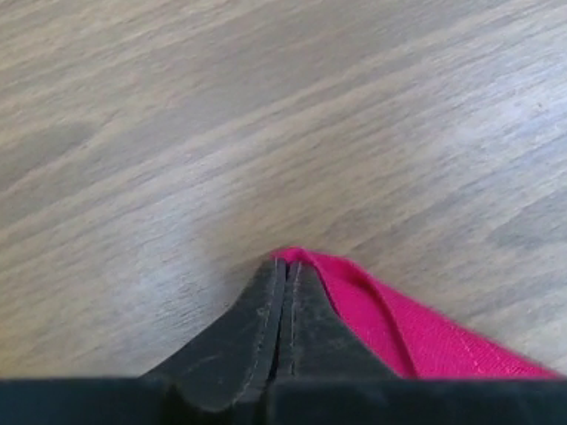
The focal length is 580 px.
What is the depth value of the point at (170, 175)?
About 15.2cm.
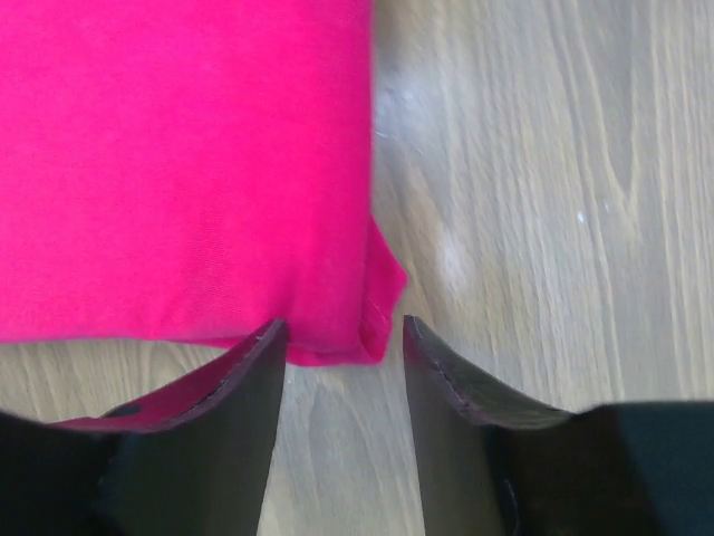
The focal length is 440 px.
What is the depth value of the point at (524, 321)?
About 18.7cm.
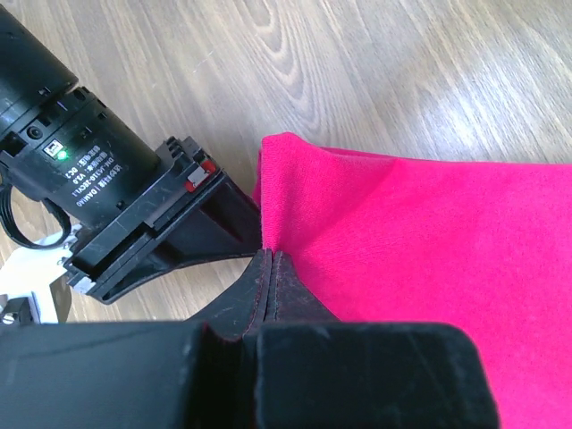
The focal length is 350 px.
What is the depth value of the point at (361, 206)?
About 21.2cm.
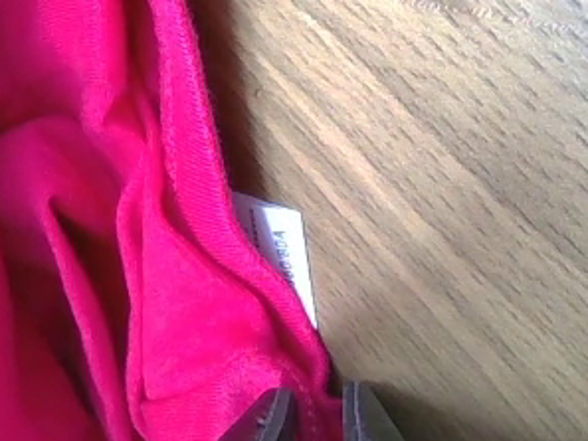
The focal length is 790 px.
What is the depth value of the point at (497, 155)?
About 10.2cm.
